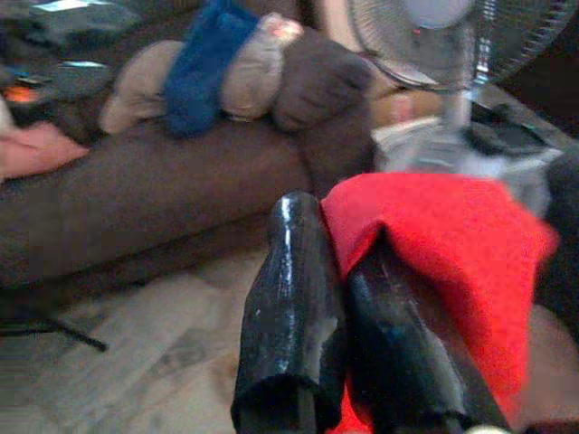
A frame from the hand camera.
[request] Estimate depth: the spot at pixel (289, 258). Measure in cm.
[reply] 6.3 centimeters
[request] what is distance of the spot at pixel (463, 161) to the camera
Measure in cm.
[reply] 82.7 centimeters
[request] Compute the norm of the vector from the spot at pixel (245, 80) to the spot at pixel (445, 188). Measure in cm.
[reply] 90.8 centimeters
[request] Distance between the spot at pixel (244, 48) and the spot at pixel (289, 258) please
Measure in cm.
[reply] 94.4 centimeters
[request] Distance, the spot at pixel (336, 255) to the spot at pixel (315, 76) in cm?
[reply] 88.1 centimeters
